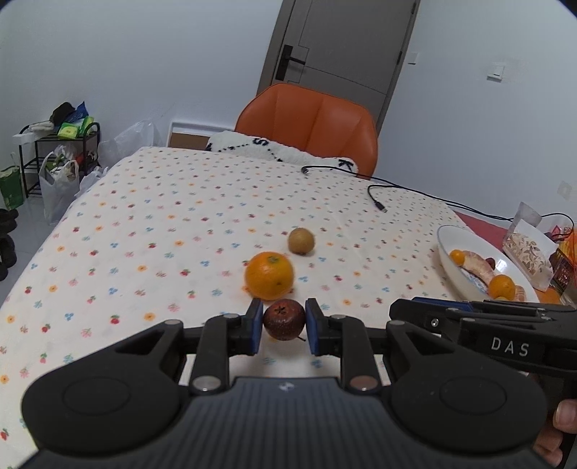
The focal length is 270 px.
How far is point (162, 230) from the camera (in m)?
0.247
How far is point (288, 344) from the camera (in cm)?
18.1
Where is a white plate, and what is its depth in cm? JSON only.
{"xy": [450, 267], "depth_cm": 27.6}
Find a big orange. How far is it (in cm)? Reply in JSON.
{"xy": [269, 276], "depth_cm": 19.5}
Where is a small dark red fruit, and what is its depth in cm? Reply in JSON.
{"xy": [283, 319], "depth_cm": 13.7}
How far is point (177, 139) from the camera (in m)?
1.451
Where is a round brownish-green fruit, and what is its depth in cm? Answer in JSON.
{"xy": [301, 240], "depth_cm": 26.6}
